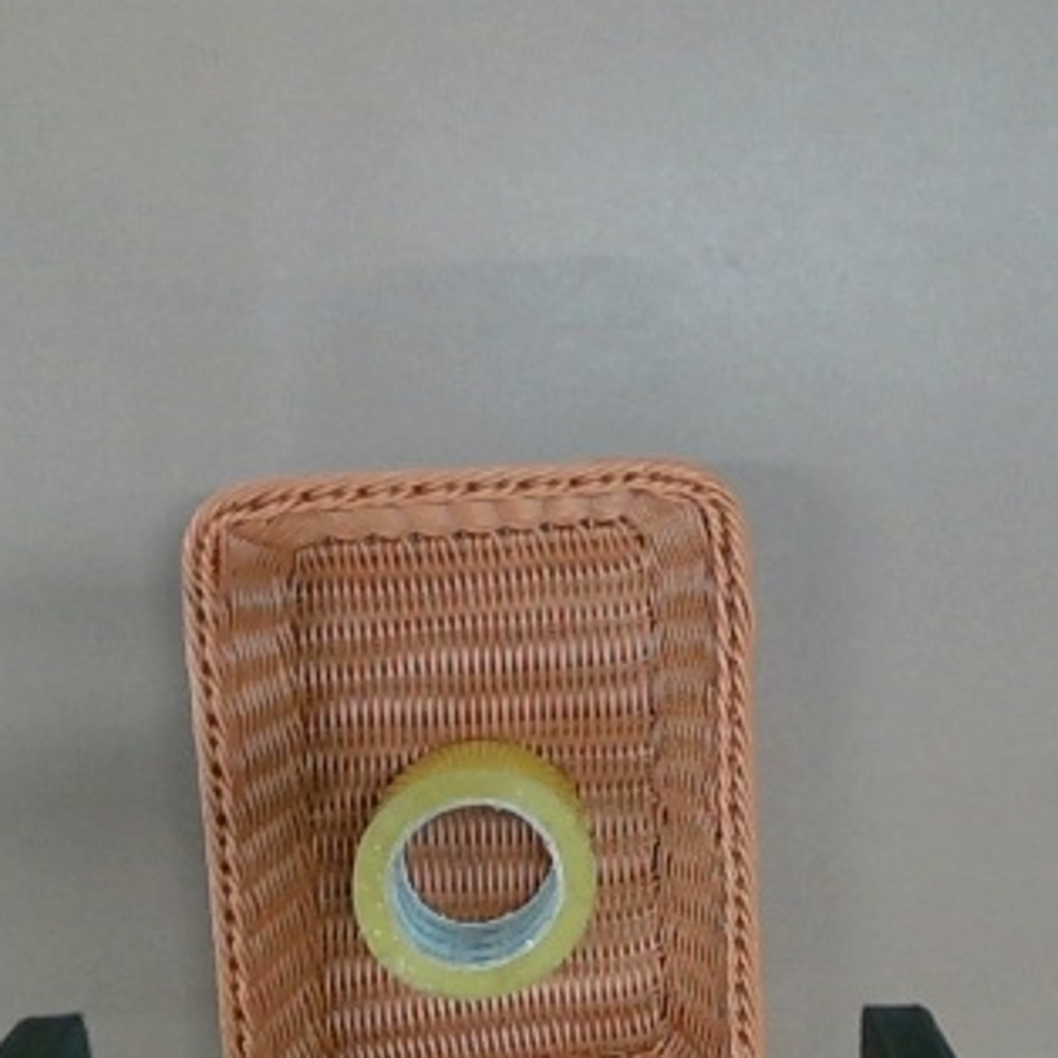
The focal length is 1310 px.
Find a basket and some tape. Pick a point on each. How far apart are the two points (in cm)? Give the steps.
Basket: at (561, 611), depth ≈ 62.2 cm
Tape: at (463, 958), depth ≈ 61.4 cm
Gap in the image plane ≈ 17.0 cm
Depth gap = 62.2 - 61.4 = 0.8 cm
Total distance = √(gap in the image plane² + depth gap²) = √(17.0² + 0.8²) = 17.0 cm
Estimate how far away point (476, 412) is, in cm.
61.2
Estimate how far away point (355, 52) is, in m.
0.59
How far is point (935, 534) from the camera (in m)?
0.63
